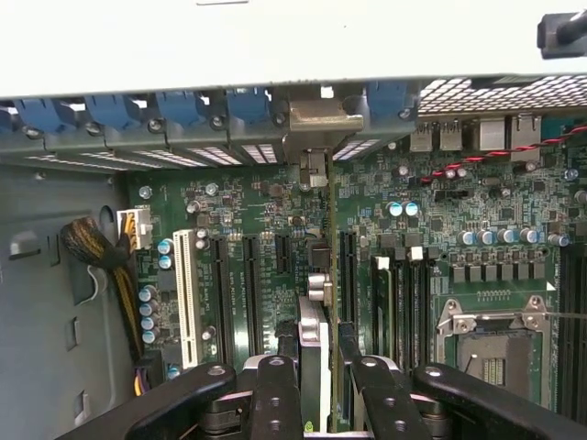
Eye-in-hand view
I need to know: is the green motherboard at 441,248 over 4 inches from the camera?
Yes
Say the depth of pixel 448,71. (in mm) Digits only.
76
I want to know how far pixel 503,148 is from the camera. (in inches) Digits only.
7.8
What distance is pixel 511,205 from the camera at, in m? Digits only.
0.229
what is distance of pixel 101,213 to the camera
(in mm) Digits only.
208
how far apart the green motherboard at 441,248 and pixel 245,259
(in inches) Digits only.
4.9
